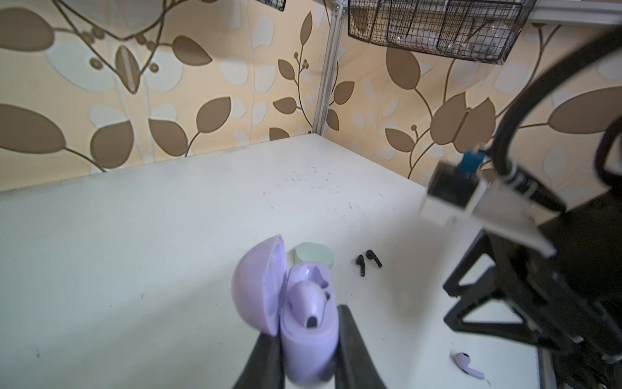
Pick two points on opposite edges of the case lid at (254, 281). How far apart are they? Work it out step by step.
Physical size ≈ 1.9 cm
Edges: (232, 278), (282, 286)
Size in the image = √((282 - 232)² + (286 - 278)²) = 51 px
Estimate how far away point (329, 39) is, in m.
0.754
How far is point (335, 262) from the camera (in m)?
0.350
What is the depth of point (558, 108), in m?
0.477
